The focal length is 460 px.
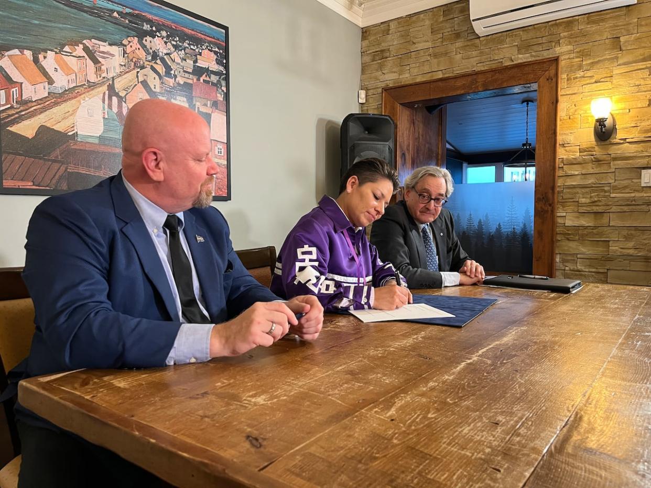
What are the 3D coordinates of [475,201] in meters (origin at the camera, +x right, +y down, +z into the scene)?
(1.33, -0.37, 4.09)

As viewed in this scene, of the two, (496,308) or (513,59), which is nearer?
(496,308)

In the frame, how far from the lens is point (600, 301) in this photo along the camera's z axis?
1.69 m

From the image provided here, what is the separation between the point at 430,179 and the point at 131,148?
5.22 feet

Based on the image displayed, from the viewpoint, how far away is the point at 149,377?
2.71 feet

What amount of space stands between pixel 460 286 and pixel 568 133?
1914 millimetres

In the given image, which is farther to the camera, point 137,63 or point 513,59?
point 513,59

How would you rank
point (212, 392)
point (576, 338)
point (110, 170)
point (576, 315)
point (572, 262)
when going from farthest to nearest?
point (572, 262)
point (110, 170)
point (576, 315)
point (576, 338)
point (212, 392)

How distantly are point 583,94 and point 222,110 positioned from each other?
8.08ft

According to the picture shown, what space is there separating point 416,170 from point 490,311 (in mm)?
1201

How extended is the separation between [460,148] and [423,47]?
166 inches

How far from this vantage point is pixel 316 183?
12.5 feet

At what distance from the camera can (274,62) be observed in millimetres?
3357

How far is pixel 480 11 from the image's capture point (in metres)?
3.35

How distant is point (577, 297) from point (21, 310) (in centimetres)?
183

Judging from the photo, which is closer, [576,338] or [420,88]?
[576,338]

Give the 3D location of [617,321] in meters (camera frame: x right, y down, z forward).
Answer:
(0.84, 0.22, 1.34)

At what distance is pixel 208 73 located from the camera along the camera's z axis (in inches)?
114

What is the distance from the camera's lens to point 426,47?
3820mm

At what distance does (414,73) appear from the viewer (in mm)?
3902

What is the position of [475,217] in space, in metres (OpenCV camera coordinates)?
(1.33, -0.24, 4.11)

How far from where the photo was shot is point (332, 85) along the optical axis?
12.8 ft

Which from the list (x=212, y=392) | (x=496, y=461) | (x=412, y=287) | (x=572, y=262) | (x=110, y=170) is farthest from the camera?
(x=572, y=262)
